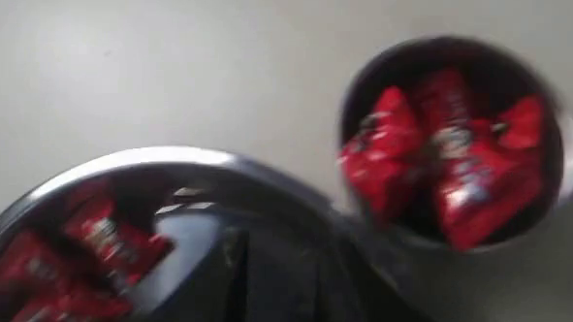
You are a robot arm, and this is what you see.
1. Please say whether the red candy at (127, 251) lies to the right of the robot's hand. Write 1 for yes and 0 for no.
0
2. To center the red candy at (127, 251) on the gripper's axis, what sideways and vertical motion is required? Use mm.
left 72 mm, down 57 mm
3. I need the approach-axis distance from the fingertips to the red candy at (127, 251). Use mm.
90 mm
